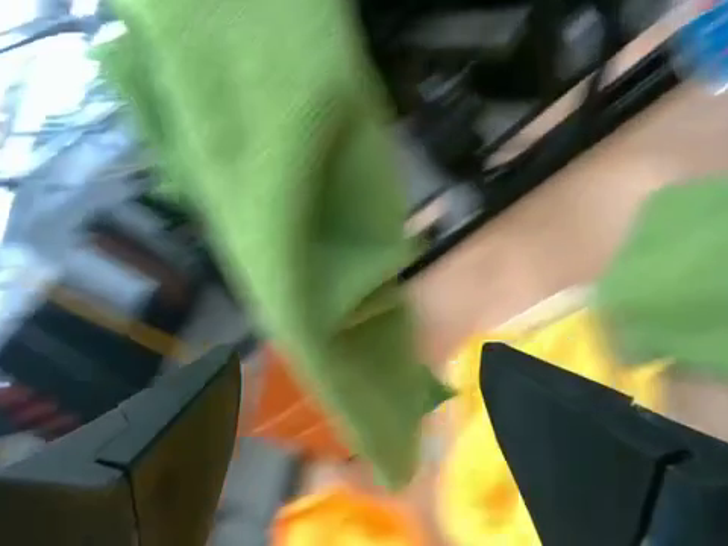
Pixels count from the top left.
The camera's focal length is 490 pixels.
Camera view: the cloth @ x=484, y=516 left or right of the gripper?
right
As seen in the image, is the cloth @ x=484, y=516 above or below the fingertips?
below
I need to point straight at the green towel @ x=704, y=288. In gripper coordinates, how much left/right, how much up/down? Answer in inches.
10.3 to the right / 2.8 down
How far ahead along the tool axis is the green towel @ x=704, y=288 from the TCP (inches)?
9.2
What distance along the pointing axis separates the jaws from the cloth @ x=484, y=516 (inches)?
5.4
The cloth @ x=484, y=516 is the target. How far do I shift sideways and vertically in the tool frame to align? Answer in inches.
3.4 to the right / 7.3 down
